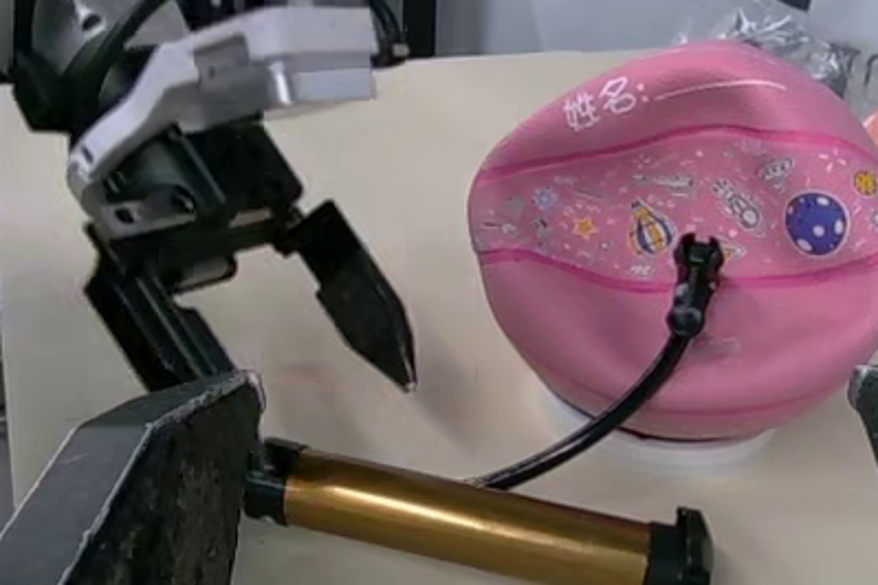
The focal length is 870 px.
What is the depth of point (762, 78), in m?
0.344
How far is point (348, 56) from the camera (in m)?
0.237
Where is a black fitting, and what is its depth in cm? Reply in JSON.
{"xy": [678, 579], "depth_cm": 28.5}
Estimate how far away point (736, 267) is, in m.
0.339
